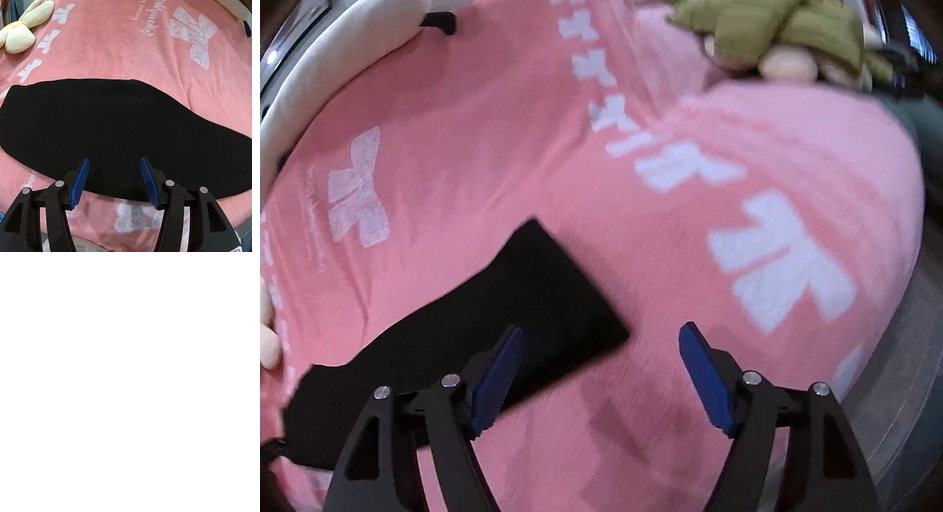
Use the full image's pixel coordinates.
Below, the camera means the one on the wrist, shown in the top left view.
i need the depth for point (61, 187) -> Approx. 6.7 cm
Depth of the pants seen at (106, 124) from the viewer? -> Approx. 19.1 cm
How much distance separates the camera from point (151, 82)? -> Approx. 33.0 cm
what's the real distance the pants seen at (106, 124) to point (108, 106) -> Approx. 3.9 cm
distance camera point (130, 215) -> Approx. 12.8 cm
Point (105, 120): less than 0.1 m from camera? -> Nope
